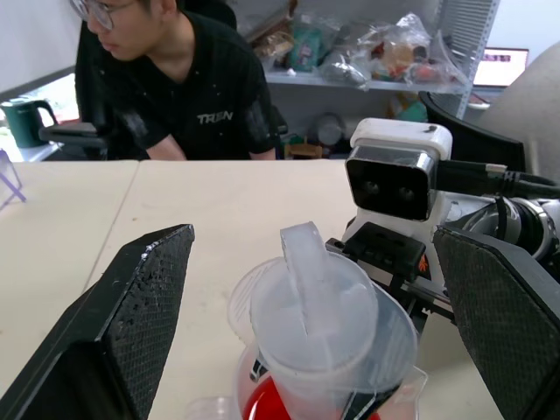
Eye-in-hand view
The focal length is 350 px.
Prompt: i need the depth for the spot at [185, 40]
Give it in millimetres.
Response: Estimated at 791 mm.

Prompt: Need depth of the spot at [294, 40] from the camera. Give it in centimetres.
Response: The spot at [294, 40] sits about 141.8 cm away.

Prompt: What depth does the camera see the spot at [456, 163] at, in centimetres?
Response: That's 16.0 cm.

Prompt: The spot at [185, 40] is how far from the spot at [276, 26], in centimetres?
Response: They're about 71.1 cm apart.

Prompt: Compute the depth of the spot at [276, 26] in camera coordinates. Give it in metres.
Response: It's roughly 1.375 m from the lens.

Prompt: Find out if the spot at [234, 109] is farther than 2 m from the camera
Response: No

